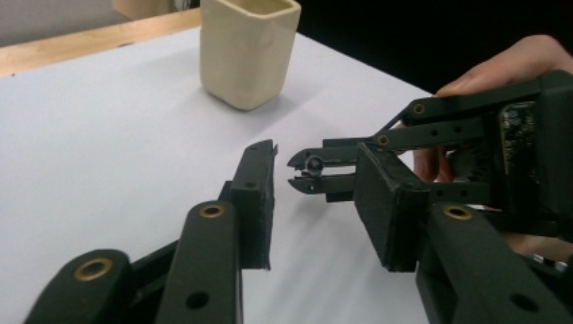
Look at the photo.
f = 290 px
Q1. What is the distance between the camera and the spot at (381, 185)?
[A] 57 mm
[B] 83 mm
[C] 39 mm
A1. B

Q2. How far back from the lens is the spot at (392, 293)?
[A] 218 mm
[B] 110 mm
[C] 28 mm
[D] 56 mm
A2. A

Q3. I want to know how far the spot at (295, 262) is from the camera.
[A] 442 mm
[B] 108 mm
[C] 219 mm
A3. C

